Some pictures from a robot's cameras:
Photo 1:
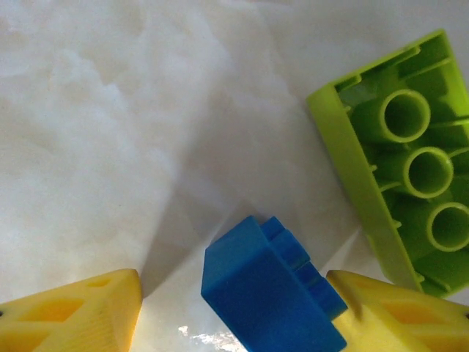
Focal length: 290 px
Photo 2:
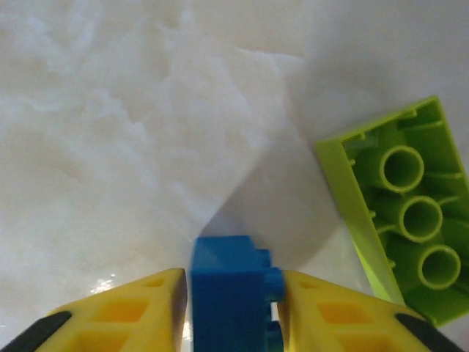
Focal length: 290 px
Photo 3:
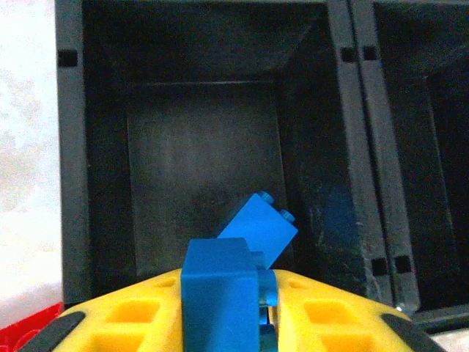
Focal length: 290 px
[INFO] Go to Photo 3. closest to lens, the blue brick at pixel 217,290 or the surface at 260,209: the blue brick at pixel 217,290
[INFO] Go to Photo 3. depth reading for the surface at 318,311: 71 mm
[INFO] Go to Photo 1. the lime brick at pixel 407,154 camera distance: 75 mm
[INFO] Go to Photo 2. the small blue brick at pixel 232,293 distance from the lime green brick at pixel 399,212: 53 mm
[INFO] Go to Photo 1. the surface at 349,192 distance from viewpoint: 89 mm
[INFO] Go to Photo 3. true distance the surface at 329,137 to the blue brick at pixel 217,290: 90 mm
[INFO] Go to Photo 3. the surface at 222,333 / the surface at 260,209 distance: 87 mm
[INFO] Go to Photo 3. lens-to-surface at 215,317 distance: 72 mm
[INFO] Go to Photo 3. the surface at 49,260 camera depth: 168 mm
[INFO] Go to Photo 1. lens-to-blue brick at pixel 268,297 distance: 64 mm
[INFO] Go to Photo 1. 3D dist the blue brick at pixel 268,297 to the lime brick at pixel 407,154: 51 mm
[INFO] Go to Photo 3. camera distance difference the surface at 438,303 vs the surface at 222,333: 86 mm
